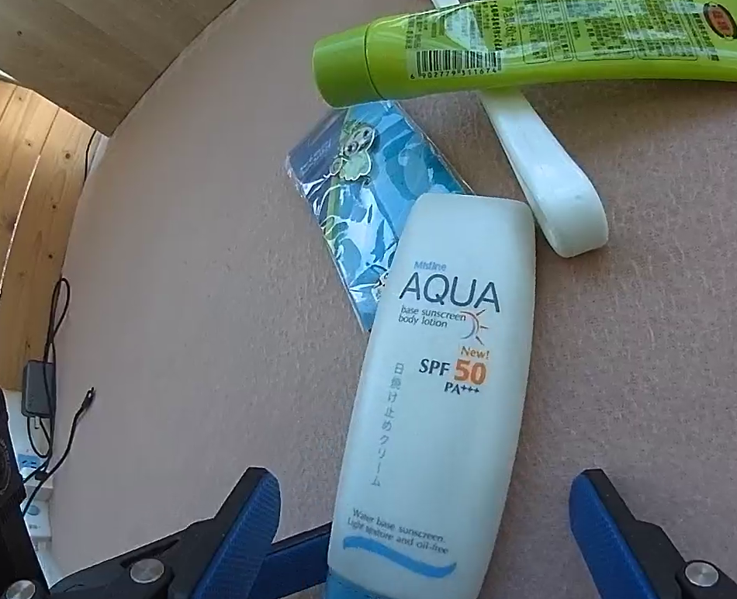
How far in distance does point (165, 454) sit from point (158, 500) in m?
0.031

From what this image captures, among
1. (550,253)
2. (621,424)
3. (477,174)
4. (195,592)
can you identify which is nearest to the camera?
(195,592)

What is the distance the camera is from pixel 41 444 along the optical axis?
491 millimetres

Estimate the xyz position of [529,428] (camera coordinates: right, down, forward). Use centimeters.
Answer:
(4.4, 3.5, 12.3)

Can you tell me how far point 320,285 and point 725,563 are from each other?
0.171m

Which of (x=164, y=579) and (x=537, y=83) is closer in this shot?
(x=164, y=579)

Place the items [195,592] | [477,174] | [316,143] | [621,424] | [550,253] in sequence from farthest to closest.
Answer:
1. [316,143]
2. [477,174]
3. [550,253]
4. [621,424]
5. [195,592]

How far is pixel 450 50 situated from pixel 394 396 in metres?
0.101

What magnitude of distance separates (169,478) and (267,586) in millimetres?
146

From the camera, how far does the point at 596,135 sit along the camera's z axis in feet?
0.426

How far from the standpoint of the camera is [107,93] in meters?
0.521

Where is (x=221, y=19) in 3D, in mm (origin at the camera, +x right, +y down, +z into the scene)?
(-154, -284, 410)

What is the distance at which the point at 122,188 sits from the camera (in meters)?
0.455

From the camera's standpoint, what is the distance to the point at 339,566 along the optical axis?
0.117m

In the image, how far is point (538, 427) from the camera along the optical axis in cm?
12.2

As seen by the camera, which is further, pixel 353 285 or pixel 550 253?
pixel 353 285

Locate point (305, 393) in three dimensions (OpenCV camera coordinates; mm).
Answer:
(-25, 37, 186)

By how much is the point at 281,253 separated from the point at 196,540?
0.500ft

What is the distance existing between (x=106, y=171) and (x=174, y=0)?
24.1 cm

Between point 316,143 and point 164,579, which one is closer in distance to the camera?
point 164,579

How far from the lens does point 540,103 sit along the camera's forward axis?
14.6cm

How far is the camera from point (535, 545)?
11.2cm

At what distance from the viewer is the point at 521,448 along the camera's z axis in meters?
0.123
